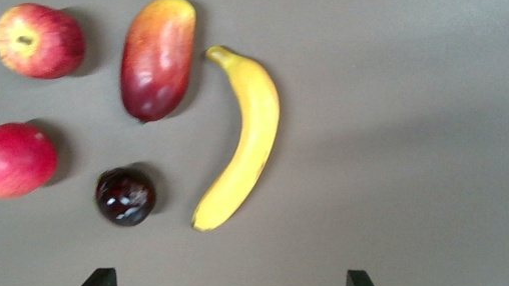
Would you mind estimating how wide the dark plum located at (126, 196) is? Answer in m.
0.060 m
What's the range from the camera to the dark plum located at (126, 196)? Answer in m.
0.379 m
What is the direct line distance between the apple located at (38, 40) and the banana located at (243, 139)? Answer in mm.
206 mm
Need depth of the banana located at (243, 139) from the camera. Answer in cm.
38.0 cm
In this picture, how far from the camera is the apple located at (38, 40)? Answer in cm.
34.4 cm
